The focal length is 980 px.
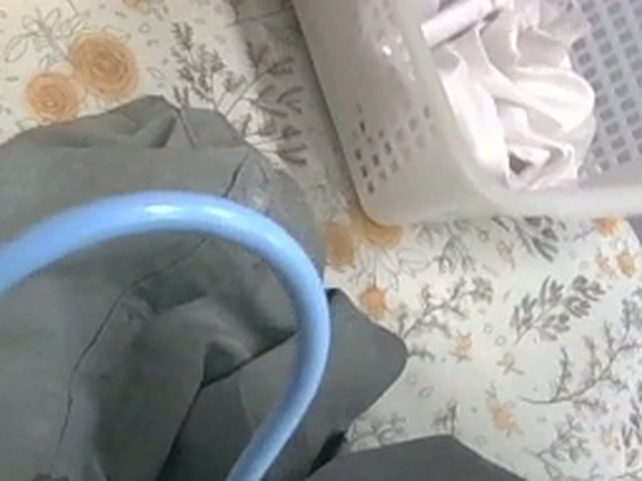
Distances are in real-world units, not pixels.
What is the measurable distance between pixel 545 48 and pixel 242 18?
0.174m

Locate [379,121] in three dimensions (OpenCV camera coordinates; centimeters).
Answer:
(3.0, -6.2, 54.8)

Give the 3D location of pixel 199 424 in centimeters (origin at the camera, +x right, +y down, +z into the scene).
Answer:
(-5.1, 7.7, 40.4)

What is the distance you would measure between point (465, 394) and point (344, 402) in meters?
0.133

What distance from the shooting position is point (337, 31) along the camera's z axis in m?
0.569

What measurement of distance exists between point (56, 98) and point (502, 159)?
0.747 feet

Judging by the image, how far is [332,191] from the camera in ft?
1.897

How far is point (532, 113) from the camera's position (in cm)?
58.2

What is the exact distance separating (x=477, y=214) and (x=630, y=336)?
0.233 meters

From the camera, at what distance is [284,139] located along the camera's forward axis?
57.2cm

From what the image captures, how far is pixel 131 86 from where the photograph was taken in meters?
0.517

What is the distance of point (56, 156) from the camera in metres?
0.423

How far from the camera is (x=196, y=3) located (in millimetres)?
573

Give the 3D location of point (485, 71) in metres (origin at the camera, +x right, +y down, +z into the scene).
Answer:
(0.086, -0.089, 0.564)

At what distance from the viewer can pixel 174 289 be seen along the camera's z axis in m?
0.434

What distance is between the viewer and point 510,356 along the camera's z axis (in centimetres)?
61.7

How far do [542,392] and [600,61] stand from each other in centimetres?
22.3
